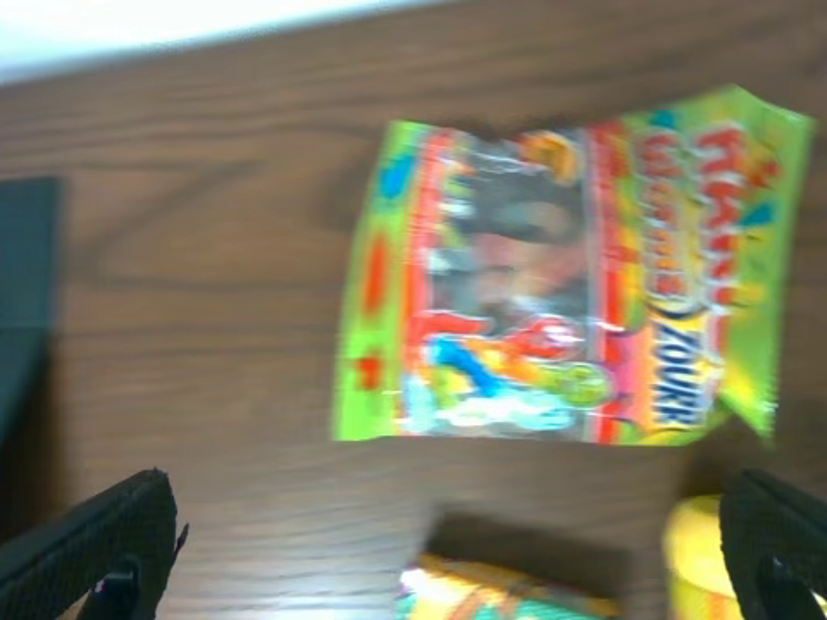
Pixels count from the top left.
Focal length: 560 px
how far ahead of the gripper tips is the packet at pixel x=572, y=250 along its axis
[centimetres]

13.4 cm.

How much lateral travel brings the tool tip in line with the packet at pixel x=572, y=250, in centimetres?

Estimate: 5.0 cm right.

